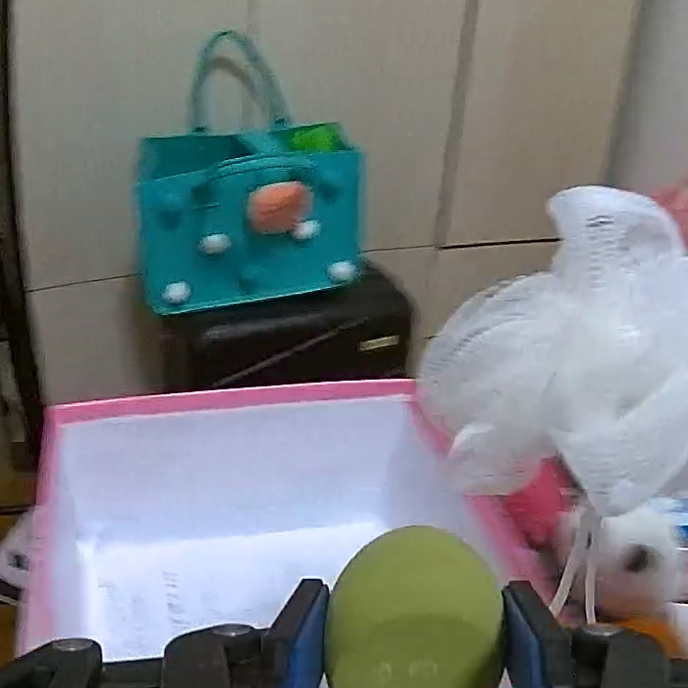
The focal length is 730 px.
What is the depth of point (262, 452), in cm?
41.0
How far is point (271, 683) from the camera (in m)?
0.11
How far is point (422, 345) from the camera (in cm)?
139.1
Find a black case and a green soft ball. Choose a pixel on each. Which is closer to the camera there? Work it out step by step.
Black case: pixel (343, 334), depth: about 100.9 cm
Green soft ball: pixel (413, 664), depth: about 13.2 cm
Compare the depths: 13.2 < 100.9
Closer: green soft ball
